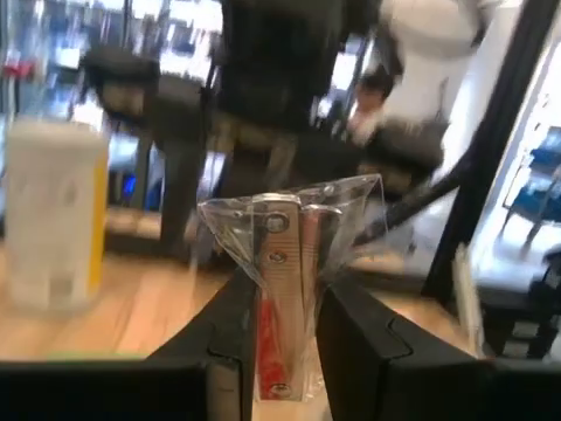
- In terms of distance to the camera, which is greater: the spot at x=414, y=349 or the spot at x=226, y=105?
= spot at x=226, y=105
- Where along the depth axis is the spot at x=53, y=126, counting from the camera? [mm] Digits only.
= 387
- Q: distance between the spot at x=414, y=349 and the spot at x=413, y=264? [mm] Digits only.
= 677
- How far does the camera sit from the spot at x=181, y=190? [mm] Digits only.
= 184
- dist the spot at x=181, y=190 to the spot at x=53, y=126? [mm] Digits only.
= 292
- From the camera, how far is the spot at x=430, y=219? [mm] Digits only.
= 650
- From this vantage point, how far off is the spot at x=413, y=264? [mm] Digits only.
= 700
